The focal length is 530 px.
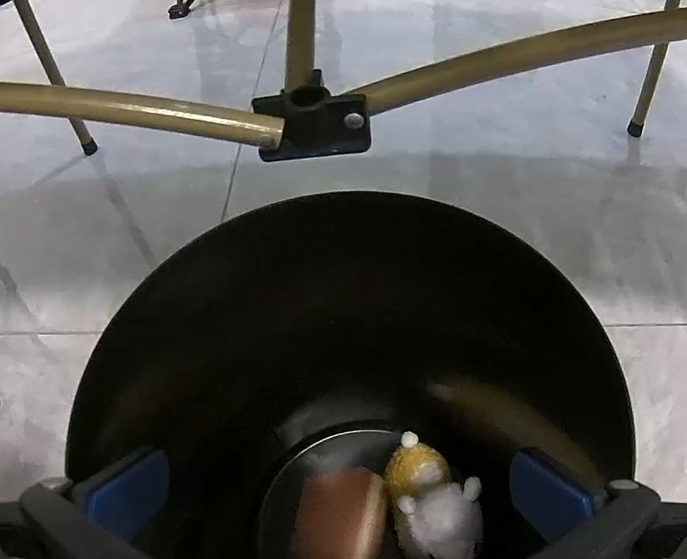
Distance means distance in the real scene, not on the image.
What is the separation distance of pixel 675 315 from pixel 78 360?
661mm

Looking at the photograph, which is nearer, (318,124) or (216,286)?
(318,124)

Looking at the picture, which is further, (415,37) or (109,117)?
(415,37)

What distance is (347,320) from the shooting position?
0.300 meters

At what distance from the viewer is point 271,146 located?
0.215m

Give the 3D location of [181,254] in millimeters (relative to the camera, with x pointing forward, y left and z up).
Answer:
(226, 72, 12)

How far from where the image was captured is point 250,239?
245 millimetres

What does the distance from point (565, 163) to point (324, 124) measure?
533mm

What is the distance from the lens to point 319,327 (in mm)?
302

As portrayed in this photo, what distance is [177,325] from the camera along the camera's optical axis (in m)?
0.242

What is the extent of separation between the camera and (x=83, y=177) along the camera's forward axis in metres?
0.705

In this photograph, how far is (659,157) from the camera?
0.648 meters

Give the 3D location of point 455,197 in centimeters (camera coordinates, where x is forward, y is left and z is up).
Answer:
(61.4, -13.3, 9.9)

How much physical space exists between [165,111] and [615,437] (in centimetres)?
22.0

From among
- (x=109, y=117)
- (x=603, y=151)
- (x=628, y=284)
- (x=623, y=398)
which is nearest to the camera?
(x=623, y=398)

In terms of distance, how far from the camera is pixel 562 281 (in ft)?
0.668

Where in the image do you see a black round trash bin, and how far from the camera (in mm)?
(213,327), 263 mm

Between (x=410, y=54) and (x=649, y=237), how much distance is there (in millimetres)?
483
